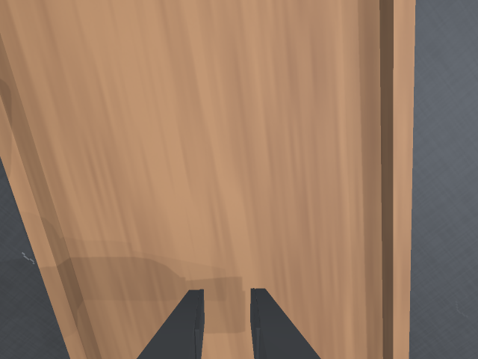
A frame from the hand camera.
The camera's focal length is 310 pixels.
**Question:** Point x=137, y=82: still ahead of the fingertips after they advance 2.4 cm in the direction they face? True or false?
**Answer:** false

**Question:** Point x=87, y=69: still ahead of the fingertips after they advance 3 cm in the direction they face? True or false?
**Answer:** false

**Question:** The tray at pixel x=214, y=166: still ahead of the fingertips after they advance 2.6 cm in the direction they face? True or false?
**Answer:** false

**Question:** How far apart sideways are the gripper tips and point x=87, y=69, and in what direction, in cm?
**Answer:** Looks like 5.0 cm to the left.

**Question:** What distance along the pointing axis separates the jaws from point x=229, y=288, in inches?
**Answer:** 0.4 in ahead.

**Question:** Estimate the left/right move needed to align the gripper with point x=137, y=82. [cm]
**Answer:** 3.3 cm to the left.

